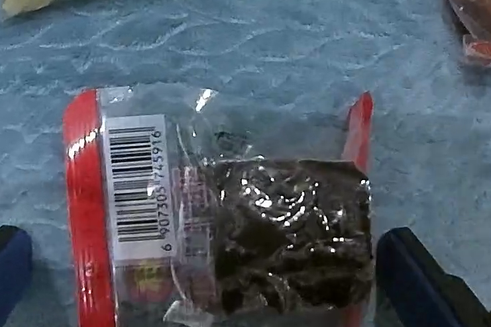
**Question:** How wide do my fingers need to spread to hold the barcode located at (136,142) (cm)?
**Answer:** 1.7 centimeters

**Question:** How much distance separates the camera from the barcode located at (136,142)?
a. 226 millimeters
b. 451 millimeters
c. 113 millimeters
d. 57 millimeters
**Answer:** c

